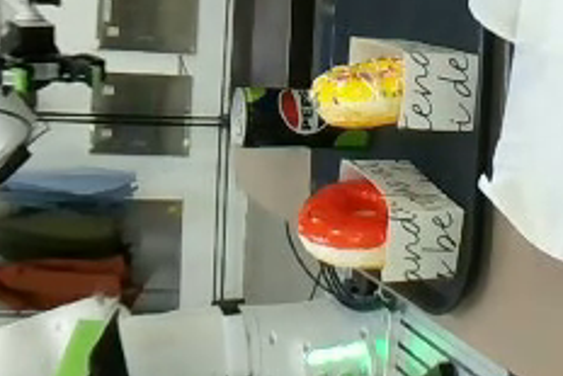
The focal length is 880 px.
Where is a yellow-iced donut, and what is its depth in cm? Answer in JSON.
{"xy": [355, 95], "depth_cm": 55.8}
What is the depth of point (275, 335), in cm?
105.6
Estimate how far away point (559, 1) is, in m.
0.445
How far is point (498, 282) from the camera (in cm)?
54.1
